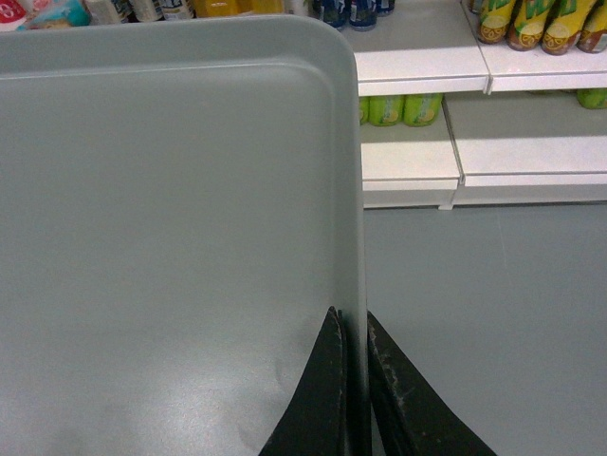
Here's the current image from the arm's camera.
Q: For this image, determine the depth of the spot at (154, 85). Give it in inches. Just the number.
A: 6.2
Q: Guess how far the silver tray at (172, 210) is from the lens. Give it in inches. Just the number.
A: 4.9
Q: Which of the spot at (21, 206) and the spot at (330, 266) is at the greater distance from the camera?
A: spot at (21, 206)
Q: how far is the silver tray at (172, 210) from the spot at (503, 47) in real life
Give it in inches. Just the number.
A: 39.1
Q: what depth is the spot at (149, 209) at
Give it in inches. Just the number.
A: 4.9
Q: Which of the spot at (503, 47) and the spot at (372, 381) is the camera farther from?
A: spot at (503, 47)
